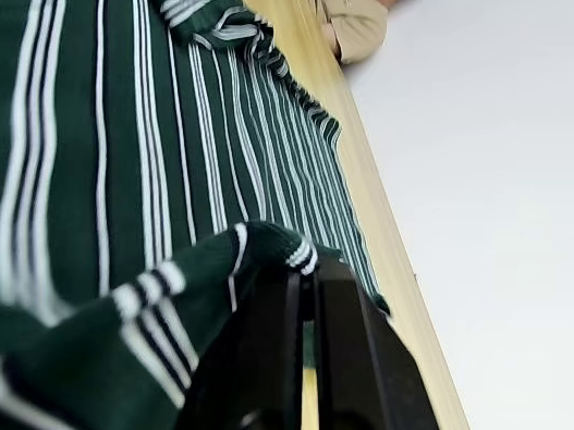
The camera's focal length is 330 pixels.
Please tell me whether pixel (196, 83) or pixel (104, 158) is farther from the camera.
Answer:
My answer is pixel (196, 83).
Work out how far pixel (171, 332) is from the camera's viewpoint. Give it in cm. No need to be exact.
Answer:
About 11 centimeters from the camera.
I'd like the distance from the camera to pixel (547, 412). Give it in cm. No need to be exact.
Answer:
48 centimeters from the camera.
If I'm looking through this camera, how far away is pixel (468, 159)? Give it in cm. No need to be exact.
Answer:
About 73 centimeters.
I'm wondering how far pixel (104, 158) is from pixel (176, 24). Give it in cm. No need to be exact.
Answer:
I get 13 centimeters.
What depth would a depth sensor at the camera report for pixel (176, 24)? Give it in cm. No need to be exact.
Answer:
I'd estimate 21 centimeters.
